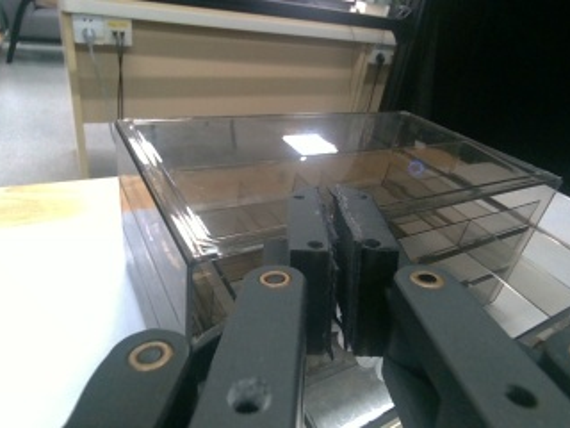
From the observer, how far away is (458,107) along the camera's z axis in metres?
1.306

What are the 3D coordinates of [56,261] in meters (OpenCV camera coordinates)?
(-0.155, 0.032, 0.261)

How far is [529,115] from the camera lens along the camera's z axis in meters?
1.092

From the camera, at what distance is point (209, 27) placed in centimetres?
133.5

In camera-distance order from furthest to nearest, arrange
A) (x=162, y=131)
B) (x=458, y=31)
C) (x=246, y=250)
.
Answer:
(x=458, y=31), (x=162, y=131), (x=246, y=250)

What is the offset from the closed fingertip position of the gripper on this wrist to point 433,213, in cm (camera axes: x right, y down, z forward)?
(6.2, -0.2, 7.6)

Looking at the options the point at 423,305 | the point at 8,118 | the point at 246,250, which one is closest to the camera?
the point at 423,305

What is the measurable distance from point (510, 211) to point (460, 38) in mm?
1267

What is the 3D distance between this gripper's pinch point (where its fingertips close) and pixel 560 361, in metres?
0.066

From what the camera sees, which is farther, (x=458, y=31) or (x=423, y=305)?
(x=458, y=31)

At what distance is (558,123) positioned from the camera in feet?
3.370

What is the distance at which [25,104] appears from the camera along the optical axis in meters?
2.259

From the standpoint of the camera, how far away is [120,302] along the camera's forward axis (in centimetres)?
23.8

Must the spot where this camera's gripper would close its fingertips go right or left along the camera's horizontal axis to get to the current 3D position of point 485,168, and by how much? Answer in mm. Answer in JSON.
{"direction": "right", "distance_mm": 118}

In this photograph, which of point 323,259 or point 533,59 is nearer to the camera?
point 323,259

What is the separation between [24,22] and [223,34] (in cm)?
236.3

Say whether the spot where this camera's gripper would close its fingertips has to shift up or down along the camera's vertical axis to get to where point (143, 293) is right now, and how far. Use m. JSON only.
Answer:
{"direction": "down", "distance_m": 0.042}

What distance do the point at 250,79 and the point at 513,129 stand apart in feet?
3.046

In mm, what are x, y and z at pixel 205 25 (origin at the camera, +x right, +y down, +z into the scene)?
(-271, -641, 1316)

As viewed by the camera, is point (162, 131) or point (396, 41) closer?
point (162, 131)

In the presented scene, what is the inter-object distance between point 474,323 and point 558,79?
1.232 meters

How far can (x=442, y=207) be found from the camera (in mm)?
189

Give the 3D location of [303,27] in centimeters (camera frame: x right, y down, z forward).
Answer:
(6.9, -68.7, 142.2)

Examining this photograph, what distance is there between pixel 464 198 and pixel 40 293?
0.250 meters

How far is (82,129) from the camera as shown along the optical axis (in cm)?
135.3

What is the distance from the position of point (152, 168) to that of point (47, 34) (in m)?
3.497

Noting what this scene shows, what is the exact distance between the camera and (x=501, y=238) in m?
0.234
